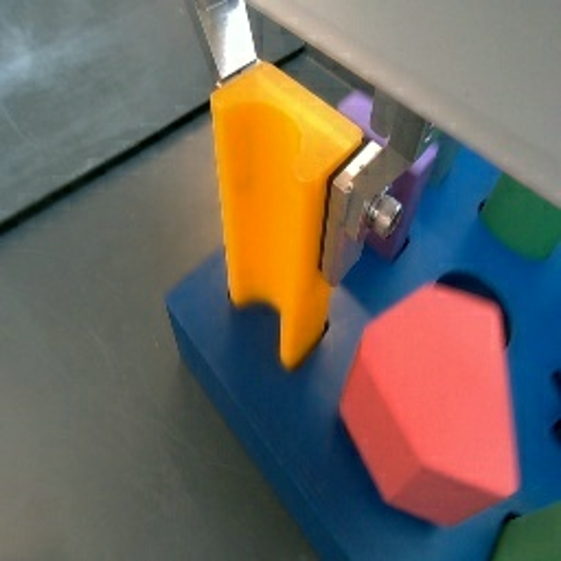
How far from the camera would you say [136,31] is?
0.314 metres

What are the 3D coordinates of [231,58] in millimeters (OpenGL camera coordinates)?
(-16, 63, -127)

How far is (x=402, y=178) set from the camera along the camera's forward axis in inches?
6.73

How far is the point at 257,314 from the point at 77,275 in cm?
15.6

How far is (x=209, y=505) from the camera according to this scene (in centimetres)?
18.7

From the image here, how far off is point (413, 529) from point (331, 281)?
3.31 inches

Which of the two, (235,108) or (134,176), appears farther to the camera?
(134,176)

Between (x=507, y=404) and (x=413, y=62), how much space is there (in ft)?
0.292

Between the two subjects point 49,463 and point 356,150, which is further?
point 49,463

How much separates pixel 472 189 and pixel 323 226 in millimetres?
170

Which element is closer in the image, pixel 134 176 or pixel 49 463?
pixel 49 463

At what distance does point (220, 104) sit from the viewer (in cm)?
12.1

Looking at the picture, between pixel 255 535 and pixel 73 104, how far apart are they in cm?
28.8

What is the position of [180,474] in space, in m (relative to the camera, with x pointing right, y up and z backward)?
(-0.053, -0.083, -0.193)

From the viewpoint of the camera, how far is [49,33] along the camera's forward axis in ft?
0.922

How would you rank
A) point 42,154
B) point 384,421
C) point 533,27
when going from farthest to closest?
point 42,154, point 384,421, point 533,27

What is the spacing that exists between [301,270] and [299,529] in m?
0.116

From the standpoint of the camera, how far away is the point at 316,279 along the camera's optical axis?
0.462 ft

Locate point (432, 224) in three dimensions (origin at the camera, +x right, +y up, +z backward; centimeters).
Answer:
(10.2, 2.7, -21.8)

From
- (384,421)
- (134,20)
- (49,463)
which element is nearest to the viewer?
(384,421)

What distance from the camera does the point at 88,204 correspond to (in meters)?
0.287

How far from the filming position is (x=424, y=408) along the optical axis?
109 millimetres

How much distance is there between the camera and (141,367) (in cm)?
22.2
